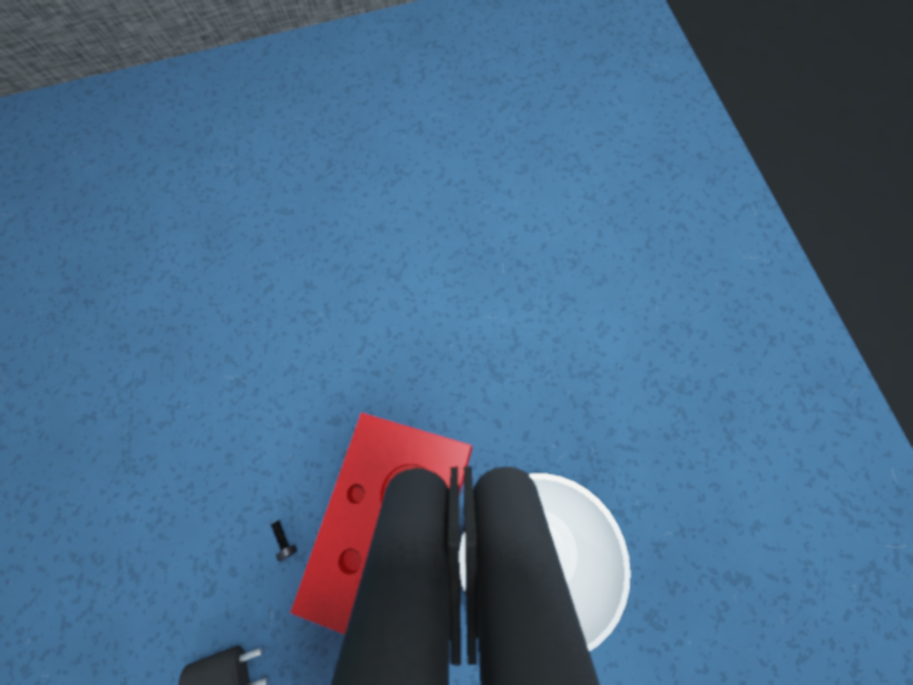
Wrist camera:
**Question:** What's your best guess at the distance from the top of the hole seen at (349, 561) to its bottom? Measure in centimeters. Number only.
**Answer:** 1.2

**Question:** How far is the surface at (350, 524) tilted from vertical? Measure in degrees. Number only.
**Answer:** 90

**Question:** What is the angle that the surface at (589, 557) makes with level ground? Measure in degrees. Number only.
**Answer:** 43

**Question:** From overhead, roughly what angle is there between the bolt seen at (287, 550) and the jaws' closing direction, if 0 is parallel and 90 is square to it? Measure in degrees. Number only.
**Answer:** 61

